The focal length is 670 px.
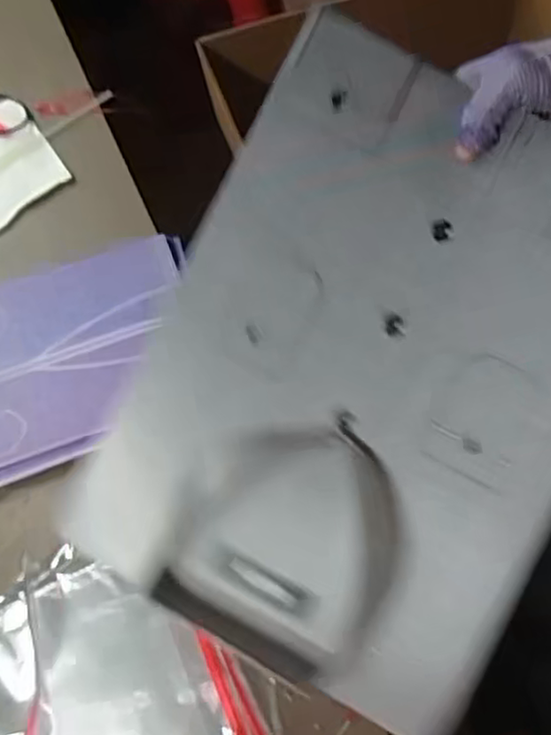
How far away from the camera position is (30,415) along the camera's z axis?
0.697 metres

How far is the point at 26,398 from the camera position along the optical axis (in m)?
0.712

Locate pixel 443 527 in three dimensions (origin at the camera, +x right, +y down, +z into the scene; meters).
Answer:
(0.108, 0.101, 0.409)

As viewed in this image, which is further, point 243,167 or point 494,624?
point 243,167

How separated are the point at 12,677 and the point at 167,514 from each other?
249 millimetres

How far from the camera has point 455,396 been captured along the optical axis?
1.342 ft

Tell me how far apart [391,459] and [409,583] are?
7.8cm

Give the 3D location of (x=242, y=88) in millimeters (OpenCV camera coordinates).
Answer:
(-49, -489, 1184)

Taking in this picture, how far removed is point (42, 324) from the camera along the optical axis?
0.757 meters

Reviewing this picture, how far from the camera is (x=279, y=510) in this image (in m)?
0.439

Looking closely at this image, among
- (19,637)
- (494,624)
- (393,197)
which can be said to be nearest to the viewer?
(494,624)

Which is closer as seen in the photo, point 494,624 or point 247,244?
point 494,624

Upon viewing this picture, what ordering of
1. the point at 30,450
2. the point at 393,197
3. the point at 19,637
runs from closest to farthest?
the point at 393,197
the point at 19,637
the point at 30,450

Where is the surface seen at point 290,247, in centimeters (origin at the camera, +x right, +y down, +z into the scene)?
(1.3, -7.9, 44.1)

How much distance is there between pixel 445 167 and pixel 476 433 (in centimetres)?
17.1

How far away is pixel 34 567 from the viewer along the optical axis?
2.093ft

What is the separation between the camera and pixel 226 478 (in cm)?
44.4

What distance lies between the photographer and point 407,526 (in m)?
0.418

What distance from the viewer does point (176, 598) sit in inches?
17.14

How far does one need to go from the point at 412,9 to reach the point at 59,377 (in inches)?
37.37

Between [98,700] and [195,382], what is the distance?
0.300m

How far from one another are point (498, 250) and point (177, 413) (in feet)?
0.762

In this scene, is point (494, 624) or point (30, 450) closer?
point (494, 624)
